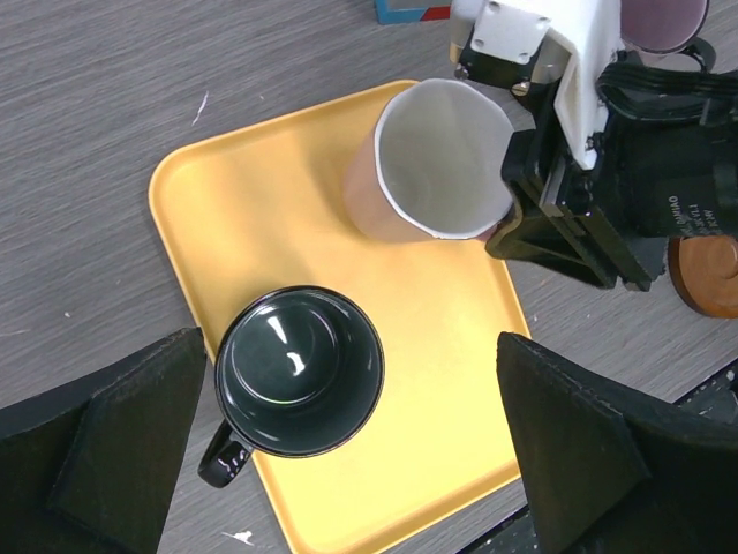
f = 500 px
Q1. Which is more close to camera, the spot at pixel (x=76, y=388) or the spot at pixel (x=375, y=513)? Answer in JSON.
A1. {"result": "spot at pixel (x=76, y=388)"}

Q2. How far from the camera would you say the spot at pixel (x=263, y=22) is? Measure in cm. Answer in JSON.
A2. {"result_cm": 34.6}

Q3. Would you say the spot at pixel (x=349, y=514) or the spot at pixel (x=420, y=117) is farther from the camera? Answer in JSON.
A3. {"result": "spot at pixel (x=349, y=514)"}

